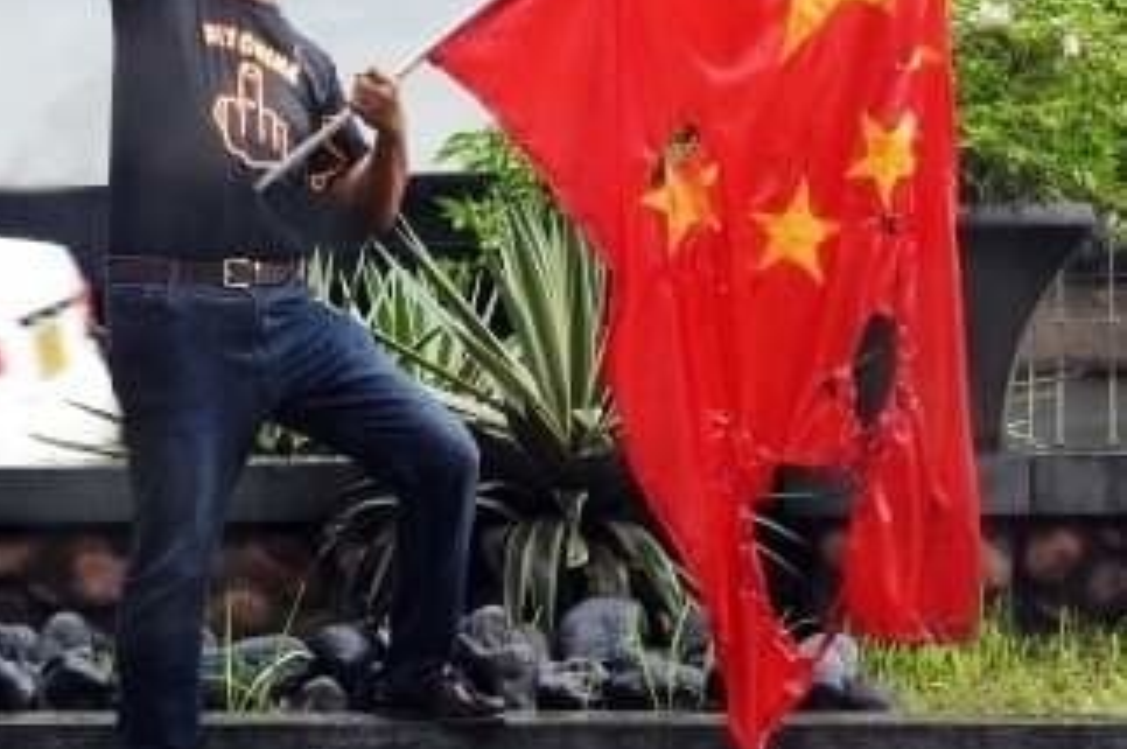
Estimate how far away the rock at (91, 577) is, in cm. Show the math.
Edges: (95, 536), (95, 608)
Physical span ~ 16.9 cm
Span in pixels = 608 - 536 = 72 px
Focal length ~ 7730 px
Depth = focal length * physical span / span in pixels = 7730 * 16.9 / 72 = 1814.4 cm
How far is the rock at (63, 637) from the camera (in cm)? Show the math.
Edges: (38, 635), (95, 635)
Physical span ~ 13.0 cm
Span in pixels = 95 - 38 = 57 px
Depth = focal length * physical span / span in pixels = 7730 * 13.0 / 57 = 1763.0 cm
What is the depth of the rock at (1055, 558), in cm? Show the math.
Edges: (1023, 555), (1086, 555)
Physical span ~ 14.5 cm
Span in pixels = 1086 - 1023 = 63 px
Depth = focal length * physical span / span in pixels = 7730 * 14.5 / 63 = 1779.1 cm
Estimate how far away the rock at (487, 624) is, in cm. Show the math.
Edges: (460, 628), (515, 628)
Physical span ~ 11.9 cm
Span in pixels = 515 - 460 = 55 px
Depth = focal length * physical span / span in pixels = 7730 * 11.9 / 55 = 1672.5 cm
